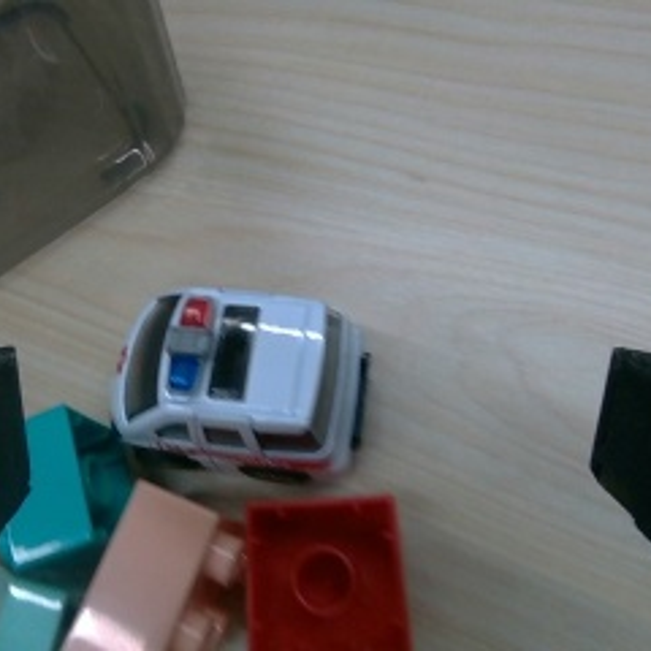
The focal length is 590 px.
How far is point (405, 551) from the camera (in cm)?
13.9
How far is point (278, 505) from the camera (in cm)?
12.4
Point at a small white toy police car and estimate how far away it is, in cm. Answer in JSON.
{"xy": [242, 364], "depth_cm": 12.2}
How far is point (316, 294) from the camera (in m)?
0.168
